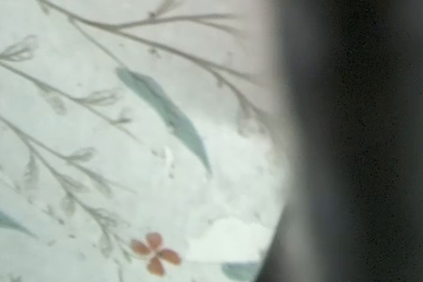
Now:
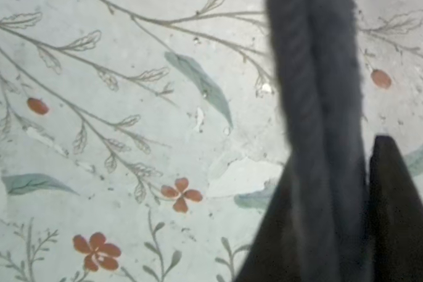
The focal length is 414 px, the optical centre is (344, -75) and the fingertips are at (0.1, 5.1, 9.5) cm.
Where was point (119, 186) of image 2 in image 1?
[82, 234]
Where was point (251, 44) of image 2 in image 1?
[228, 62]
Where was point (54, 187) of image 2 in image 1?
[10, 226]
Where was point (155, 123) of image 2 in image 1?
[114, 160]
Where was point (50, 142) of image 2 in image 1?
out of view
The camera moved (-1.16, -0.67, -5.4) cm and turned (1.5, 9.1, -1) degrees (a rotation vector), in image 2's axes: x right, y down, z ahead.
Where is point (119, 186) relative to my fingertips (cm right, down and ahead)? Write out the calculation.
Same point in image 1: (82, 234)
Lens distortion: small
Without the rotation = (82, 234) rotated by (-1.5, -9.1, 1) degrees = (-36, 287)
Disparity in x = -36 − 119 = -155 px
Pixels from centre = -36 − 344 = -380 px
Depth = (focal length × move right − pixels from centre × move ahead) ÷ disparity = (414 × (-1.16) − (-380) × (-5.4)) ÷ (-155) = (-480.24 − 2052) ÷ (-155) = -2532.24 ÷ (-155) = 16.3 cm
Right of the camera ≈ -8.9 cm
Down from the camera ≈ 9.6 cm
From the fingertips = (right, down, depth) − fingertips = (-8.9, 9.6, 16.3) − (0.1, 5.1, 9.5) = (-9.0, 4.5, 6.8) cm
Would the fingertips close on that exact spot? no
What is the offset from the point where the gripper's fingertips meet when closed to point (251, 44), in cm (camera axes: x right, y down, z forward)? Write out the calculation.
Same point in image 1: (228, 62)
Lens distortion: small
Without the rotation = (228, 62) rotated by (-1.5, -9.1, 1) degrees = (149, 80)
Disparity in x = 149 − 251 = -102 px
Pixels from centre = 149 − 344 = -195 px
Depth = (focal length × move right − pixels from centre × move ahead) ÷ disparity = (414 × (-1.16) − (-195) × (-5.4)) ÷ (-102) = (-480.24 − 1053) ÷ (-102) = -1533.24 ÷ (-102) = 15.0 cm
Right of the camera ≈ -3.3 cm
Down from the camera ≈ 4.0 cm
From the fingertips = (right, down, depth) − fingertips = (-3.3, 4.0, 15.0) − (0.1, 5.1, 9.5) = (-3.4, -1.1, 5.5) cm
Would the fingertips close on that exact spot? no
